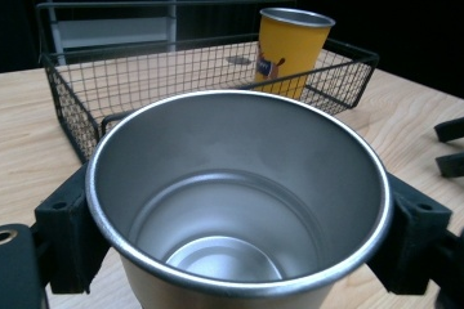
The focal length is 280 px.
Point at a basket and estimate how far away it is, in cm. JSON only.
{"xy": [108, 80], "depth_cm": 41.0}
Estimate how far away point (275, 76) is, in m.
0.330
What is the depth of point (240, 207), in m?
0.121
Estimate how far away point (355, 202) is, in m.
0.074
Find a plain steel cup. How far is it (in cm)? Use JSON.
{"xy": [239, 198], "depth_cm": 11.9}
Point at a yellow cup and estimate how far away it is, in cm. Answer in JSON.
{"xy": [294, 28], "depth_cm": 29.0}
